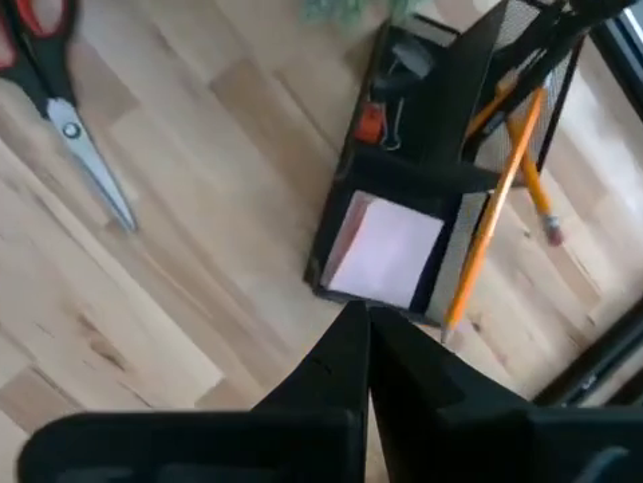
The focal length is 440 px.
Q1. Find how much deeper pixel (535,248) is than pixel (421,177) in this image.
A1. 6.0cm

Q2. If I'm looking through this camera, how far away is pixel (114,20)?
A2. 29.7cm

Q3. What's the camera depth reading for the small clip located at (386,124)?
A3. 32.1cm

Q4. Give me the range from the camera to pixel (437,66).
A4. 31.3cm

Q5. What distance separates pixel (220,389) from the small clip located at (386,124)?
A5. 23.8cm

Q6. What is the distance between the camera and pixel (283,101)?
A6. 32.1cm

